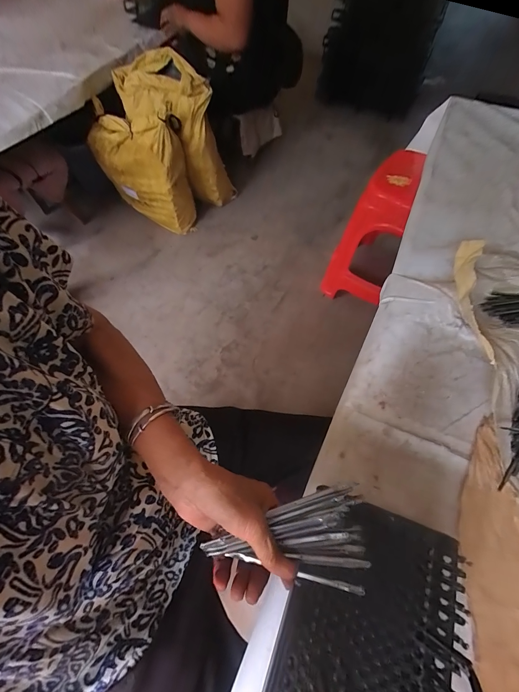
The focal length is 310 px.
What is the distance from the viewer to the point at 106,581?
1.075 ft

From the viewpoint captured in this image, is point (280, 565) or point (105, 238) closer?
point (280, 565)

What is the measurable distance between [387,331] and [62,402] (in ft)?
1.556

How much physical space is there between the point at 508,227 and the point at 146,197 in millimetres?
1355

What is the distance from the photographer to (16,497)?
0.207 m

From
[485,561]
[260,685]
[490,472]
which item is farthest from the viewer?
[490,472]

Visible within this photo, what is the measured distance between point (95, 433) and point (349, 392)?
1.178 ft

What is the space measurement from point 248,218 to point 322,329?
700mm

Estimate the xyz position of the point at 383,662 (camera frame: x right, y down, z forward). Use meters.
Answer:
(0.109, 0.280, 0.276)

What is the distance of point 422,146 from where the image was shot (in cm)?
114.2

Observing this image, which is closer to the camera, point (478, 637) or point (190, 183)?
point (478, 637)

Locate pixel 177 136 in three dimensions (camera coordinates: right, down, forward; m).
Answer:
(-0.339, -0.869, 1.295)

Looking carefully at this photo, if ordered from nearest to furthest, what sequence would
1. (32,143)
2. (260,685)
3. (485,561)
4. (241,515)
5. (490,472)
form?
(241,515) → (260,685) → (485,561) → (490,472) → (32,143)

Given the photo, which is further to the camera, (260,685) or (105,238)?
(105,238)

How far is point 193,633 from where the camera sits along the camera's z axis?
0.407 m

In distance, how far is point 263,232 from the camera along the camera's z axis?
1.568 meters

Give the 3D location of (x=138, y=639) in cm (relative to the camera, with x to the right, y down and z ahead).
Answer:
(-14.6, 35.4, 37.8)

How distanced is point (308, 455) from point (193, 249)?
126.7cm

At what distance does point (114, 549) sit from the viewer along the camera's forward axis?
0.330 m

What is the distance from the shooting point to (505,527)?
40.4 centimetres

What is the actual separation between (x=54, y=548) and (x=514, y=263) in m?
0.781

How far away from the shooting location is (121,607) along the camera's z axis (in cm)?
36.0

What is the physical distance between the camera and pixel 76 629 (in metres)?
0.318
